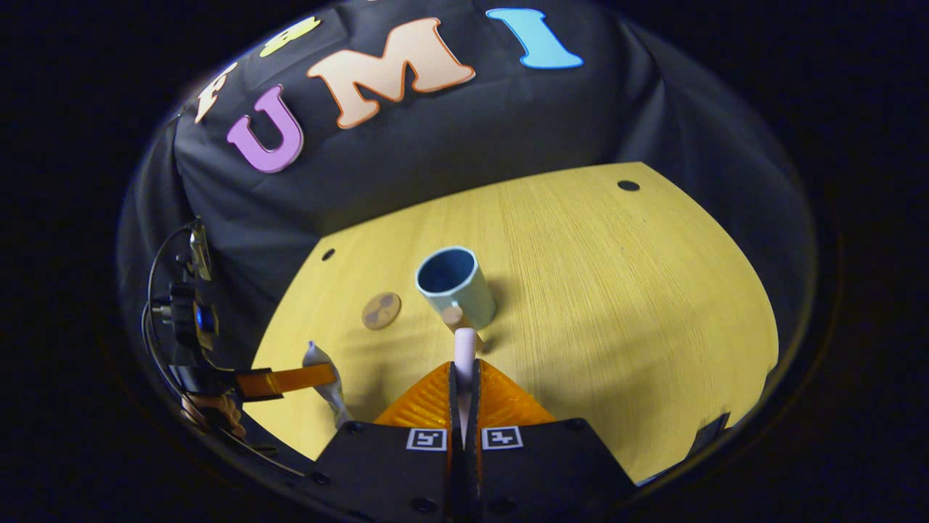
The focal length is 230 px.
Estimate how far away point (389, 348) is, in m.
0.323
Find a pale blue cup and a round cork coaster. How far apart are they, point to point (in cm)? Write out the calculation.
Pale blue cup: pixel (450, 277), depth ≈ 31.1 cm
Round cork coaster: pixel (382, 309), depth ≈ 38.4 cm
Gap in the image plane ≈ 14.2 cm
Depth gap = 38.4 − 31.1 = 7.3 cm
Distance = √(gap in the image plane² + depth gap²) = √(14.2² + 7.3²) = 16.0 cm
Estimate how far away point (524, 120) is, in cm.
44.9
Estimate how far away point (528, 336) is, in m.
0.263
